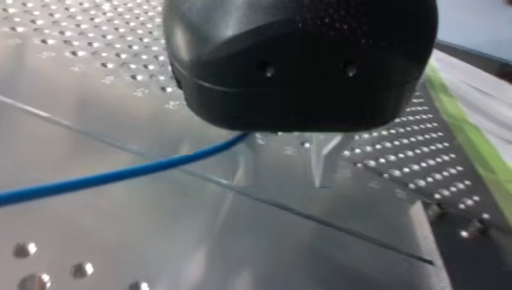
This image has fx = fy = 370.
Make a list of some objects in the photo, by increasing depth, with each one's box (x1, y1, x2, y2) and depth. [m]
perforated metal plate: [343, 85, 510, 231], 0.312 m
green tape: [426, 64, 512, 225], 0.332 m

